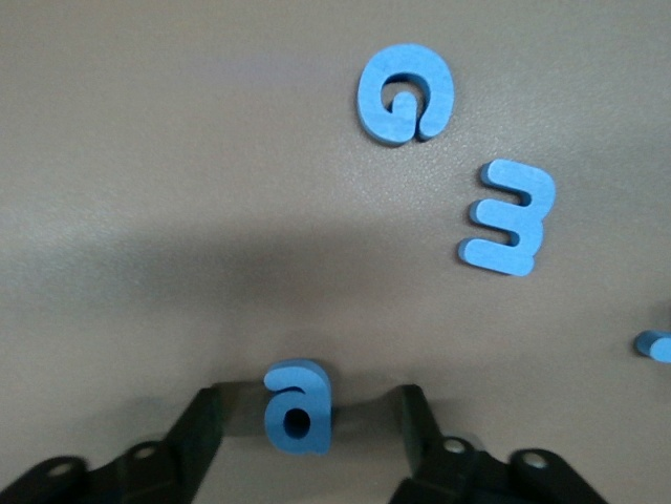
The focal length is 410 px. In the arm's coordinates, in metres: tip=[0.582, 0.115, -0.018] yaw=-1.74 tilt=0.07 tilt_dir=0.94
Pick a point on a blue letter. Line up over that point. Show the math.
Blue letter: pixel (299, 405)
Spot straight below the gripper: (311, 401)
Offset right in the image ≈ -0.002 m
Offset up in the image ≈ 0.009 m
Image right, in the arm's axes = (cos(yaw), sin(yaw)) = (cos(-1.74), sin(-1.74)) = (-0.168, -0.986)
Image up, in the arm's axes = (-sin(yaw), cos(yaw)) = (0.986, -0.168)
Move = offset right × image right + offset up × image up = -0.002 × (-0.168, -0.986) + 0.009 × (0.986, -0.168) = (0.009, 0.000) m
Target = tip + move = (0.582, 0.115) + (0.009, 0.000) = (0.591, 0.115) m
Length of the move = √(0.009² + 0.000²) = 0.009 m
Already lined up (within 0.02 m)? 0.009 < 0.02, so yes
